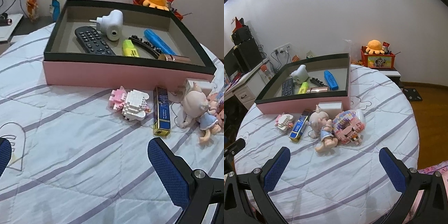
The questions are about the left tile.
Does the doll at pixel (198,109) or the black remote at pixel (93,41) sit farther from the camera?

the black remote

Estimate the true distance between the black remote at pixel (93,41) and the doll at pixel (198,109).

21.8 centimeters

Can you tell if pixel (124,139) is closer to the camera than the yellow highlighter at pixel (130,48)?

yes

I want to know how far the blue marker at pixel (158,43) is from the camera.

32.5 centimeters

